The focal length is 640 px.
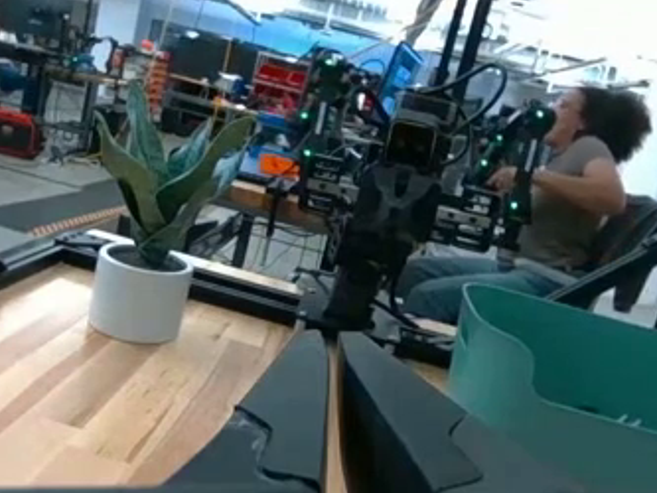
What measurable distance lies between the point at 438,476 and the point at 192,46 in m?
5.668

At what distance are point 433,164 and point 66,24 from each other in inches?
211.29

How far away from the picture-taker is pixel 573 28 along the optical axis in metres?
4.920

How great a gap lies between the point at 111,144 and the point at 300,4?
5.035 metres

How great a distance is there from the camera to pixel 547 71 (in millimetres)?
5022

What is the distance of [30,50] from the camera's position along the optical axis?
204.52 inches

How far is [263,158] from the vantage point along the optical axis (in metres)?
2.177

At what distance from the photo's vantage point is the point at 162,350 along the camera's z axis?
62.0 cm

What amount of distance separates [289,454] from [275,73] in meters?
5.246

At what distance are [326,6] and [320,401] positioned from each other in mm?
5495

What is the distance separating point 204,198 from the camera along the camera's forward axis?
0.613 metres

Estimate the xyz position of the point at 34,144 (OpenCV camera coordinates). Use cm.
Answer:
(-245.9, -84.9, 517.9)

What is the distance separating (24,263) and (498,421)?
52.4 centimetres

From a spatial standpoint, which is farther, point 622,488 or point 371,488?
point 622,488

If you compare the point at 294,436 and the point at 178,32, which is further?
the point at 178,32

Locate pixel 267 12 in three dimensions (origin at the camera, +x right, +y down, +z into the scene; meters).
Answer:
(-0.516, -1.936, 5.283)

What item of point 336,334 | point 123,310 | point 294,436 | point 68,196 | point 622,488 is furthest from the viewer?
point 68,196

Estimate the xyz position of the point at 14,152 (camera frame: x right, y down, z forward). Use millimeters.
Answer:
(-2633, -786, 5184)

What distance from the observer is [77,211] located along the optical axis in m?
4.086

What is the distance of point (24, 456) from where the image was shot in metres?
0.406

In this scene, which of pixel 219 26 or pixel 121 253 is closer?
pixel 121 253

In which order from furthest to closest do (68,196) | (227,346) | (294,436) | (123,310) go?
(68,196) > (227,346) > (123,310) > (294,436)

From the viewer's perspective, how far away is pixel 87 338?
0.600 metres
